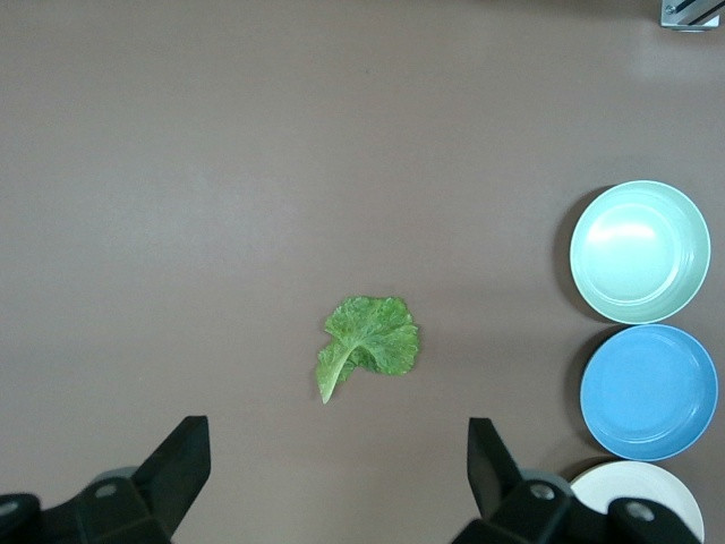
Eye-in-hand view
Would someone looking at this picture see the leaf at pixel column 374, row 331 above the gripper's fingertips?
Yes.
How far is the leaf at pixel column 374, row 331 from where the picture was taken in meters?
About 0.611 meters from the camera.
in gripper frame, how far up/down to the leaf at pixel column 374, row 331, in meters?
Move the gripper 0.053 meters down.
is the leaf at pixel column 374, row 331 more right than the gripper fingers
Yes
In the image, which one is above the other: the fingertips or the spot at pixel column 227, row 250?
The spot at pixel column 227, row 250 appears above the fingertips in the image.
